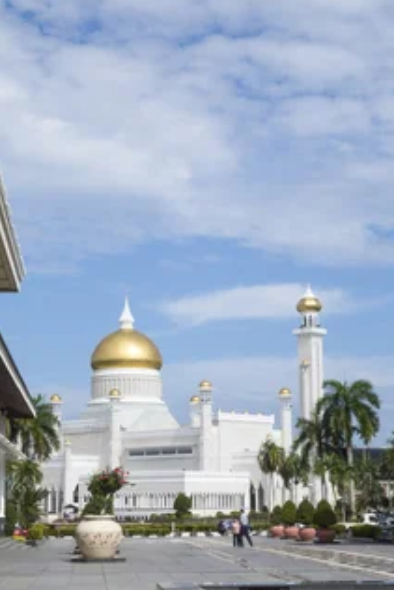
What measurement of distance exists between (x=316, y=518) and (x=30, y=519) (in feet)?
69.8

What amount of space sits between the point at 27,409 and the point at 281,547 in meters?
20.4

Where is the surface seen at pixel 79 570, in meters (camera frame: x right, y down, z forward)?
(-2.71, 6.32, 27.94)

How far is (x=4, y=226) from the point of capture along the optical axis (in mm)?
47019

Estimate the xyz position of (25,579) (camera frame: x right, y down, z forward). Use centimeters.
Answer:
(-346, 572, 2446)

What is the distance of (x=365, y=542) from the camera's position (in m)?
49.5

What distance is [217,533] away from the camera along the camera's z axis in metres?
74.1

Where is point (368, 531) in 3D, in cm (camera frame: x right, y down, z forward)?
(768, 1053, 5427)

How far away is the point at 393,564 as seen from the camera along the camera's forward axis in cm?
2853

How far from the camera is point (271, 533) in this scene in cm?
6073

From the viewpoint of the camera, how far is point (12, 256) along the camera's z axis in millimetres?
53119

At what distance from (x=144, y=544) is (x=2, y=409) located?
13013 mm

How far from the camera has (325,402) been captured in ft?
260

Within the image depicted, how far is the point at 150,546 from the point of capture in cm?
4689

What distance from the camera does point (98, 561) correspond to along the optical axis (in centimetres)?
3194

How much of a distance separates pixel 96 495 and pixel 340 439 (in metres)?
38.8
